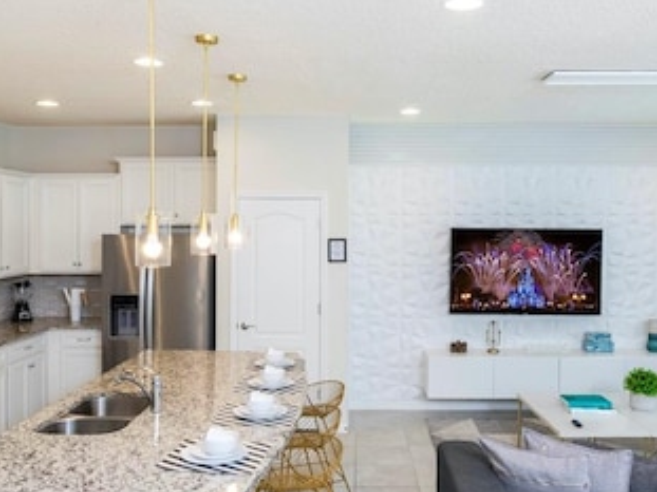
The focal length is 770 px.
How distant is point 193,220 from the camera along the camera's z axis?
6.80 m

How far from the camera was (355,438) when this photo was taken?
6.30 meters

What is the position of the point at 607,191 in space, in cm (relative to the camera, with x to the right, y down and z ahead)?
(265, -51, 722)

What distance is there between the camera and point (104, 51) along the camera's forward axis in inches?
170

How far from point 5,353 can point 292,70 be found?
305 cm

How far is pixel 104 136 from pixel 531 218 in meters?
4.08

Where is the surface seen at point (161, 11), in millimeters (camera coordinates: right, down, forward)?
(-737, -1034, 3546)

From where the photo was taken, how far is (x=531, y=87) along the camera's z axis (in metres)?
5.19

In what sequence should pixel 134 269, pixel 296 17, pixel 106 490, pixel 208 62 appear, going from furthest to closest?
pixel 134 269
pixel 208 62
pixel 296 17
pixel 106 490

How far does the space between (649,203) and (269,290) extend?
12.1ft

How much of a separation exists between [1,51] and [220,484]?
3.02 m

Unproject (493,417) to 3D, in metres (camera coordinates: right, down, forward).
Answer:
(1.56, 1.62, 7.07)

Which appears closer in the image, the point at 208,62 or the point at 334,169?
the point at 208,62

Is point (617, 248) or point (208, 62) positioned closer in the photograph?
point (208, 62)

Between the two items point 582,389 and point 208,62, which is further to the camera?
point 582,389

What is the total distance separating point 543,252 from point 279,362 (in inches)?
140

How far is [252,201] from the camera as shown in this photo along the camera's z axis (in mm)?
6537

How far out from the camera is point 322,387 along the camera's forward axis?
512 centimetres

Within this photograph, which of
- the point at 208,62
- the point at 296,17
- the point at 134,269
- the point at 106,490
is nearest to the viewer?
the point at 106,490

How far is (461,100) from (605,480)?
340 centimetres

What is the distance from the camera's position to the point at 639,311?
720cm

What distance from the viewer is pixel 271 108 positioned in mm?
6074

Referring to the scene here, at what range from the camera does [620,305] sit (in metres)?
7.21
